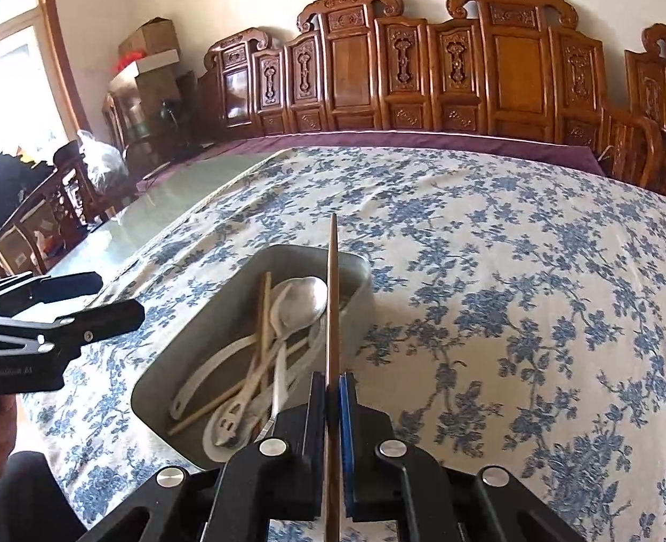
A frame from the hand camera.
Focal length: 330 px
Guess how far point <298, 60> is from the lens.
(A) 70 centimeters
(B) 136 centimeters
Answer:
B
What is the distance between point <135, 236> and point <386, 105>, measured point to point?
(A) 110 centimeters
(B) 195 centimeters
Answer:
A
Does point <520, 73> or point <510, 171> sit farther from the camera?
(A) point <510, 171>
(B) point <520, 73>
Answer:
B
How far does the camera sit from point <135, 236>?
(A) 22 centimeters
(B) 60 centimeters
(C) 100 centimeters
(D) 36 centimeters
Answer:
B
Need to know the nearer one: point <190, 313> or point <386, 105>.
(A) point <190, 313>
(B) point <386, 105>
Answer:
A
